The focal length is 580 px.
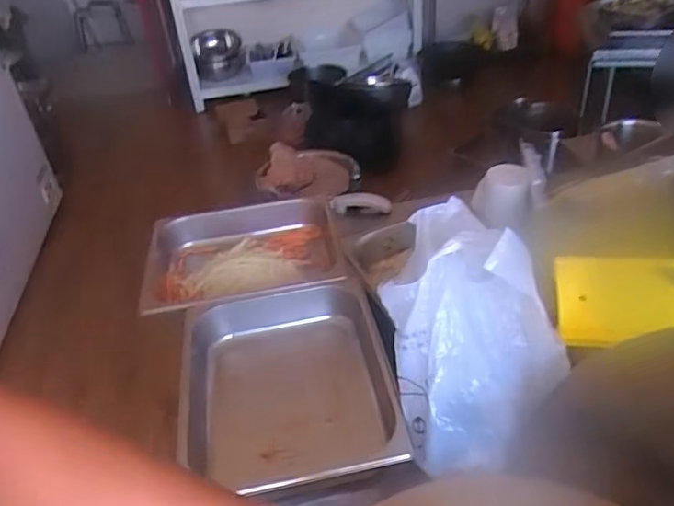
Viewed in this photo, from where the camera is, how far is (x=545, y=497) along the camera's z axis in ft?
1.926

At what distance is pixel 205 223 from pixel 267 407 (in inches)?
16.38

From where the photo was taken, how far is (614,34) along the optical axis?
72.34 inches

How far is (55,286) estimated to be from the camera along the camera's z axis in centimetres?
203.8

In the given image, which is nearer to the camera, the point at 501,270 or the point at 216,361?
the point at 501,270

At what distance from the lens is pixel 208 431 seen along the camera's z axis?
0.757m

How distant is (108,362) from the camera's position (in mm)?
1906

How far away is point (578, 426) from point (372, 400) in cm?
26.3

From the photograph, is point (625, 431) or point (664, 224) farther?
point (664, 224)

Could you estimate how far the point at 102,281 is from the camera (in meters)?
2.052

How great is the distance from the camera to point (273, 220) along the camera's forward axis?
1.060 metres

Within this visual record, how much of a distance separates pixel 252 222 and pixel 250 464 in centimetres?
46.8

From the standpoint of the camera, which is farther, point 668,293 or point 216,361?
point 216,361

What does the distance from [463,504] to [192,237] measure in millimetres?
683

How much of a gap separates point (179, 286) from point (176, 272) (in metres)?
0.053

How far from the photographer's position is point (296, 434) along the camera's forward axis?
2.396 feet

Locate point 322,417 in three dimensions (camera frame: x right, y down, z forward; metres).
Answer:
(-0.019, 0.213, 0.750)

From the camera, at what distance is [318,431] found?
2.408 feet

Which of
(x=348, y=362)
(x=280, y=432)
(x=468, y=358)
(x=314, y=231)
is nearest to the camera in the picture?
(x=468, y=358)

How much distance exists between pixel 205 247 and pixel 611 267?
69.6 centimetres

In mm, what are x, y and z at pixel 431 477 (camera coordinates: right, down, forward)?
(105, 248, 638)

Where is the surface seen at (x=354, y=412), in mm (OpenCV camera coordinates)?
(23, 207, 749)

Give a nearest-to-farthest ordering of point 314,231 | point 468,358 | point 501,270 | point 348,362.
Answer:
point 501,270
point 468,358
point 348,362
point 314,231
